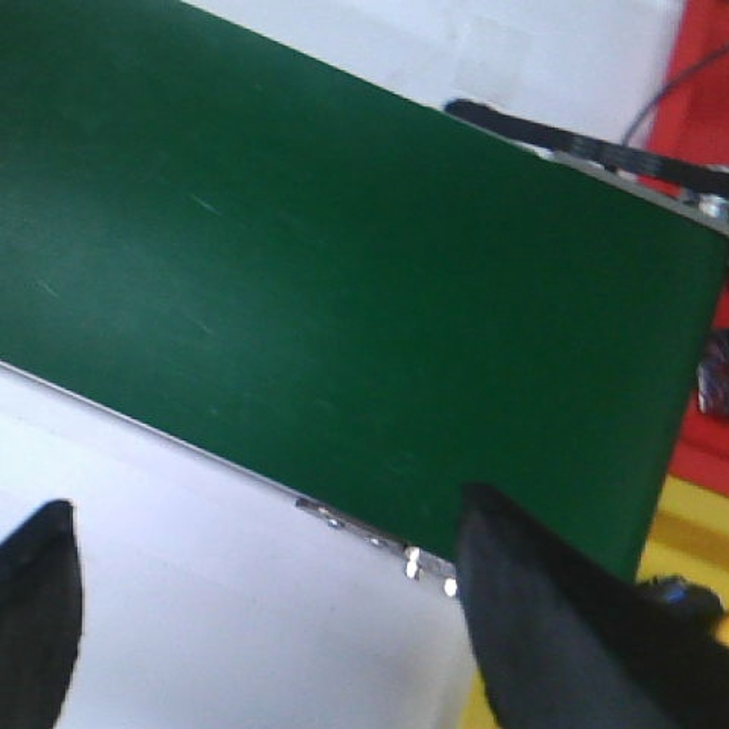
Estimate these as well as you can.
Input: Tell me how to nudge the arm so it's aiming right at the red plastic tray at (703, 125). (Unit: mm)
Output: right: 209 mm, up: 43 mm
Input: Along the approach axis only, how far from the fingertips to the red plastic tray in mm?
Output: 284 mm
